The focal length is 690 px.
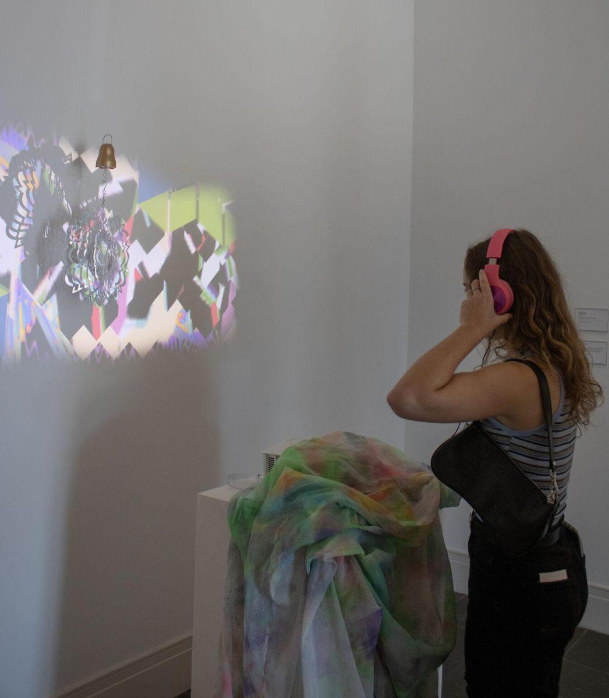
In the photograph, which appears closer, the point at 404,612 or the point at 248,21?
the point at 404,612

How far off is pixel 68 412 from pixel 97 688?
3.16ft

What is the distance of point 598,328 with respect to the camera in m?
3.24

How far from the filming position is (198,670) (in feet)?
6.81

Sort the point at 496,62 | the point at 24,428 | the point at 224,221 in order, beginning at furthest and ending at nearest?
the point at 496,62, the point at 224,221, the point at 24,428

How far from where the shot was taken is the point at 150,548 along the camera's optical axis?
2543 mm

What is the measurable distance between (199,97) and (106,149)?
62 centimetres

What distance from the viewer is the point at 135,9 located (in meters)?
2.38

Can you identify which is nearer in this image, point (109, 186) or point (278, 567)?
point (278, 567)

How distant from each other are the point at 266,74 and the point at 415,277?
1433 millimetres

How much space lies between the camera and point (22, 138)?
2057 millimetres

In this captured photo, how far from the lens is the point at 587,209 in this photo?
3.26 m

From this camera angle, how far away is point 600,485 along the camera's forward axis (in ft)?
10.7

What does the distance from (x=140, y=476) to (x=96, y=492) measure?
190mm

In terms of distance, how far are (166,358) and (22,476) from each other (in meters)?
0.67

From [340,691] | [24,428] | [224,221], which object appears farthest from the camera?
[224,221]

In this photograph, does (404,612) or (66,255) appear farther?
(66,255)

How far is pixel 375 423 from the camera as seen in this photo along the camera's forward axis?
3674mm

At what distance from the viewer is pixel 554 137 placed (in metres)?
3.36

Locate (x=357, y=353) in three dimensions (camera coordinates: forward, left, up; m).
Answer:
(3.55, -0.27, -0.03)

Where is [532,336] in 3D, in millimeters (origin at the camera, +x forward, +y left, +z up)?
(1549, -511, 28)

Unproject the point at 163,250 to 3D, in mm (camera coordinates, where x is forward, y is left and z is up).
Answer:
(2525, 514, 361)

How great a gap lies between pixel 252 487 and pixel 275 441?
1198 millimetres
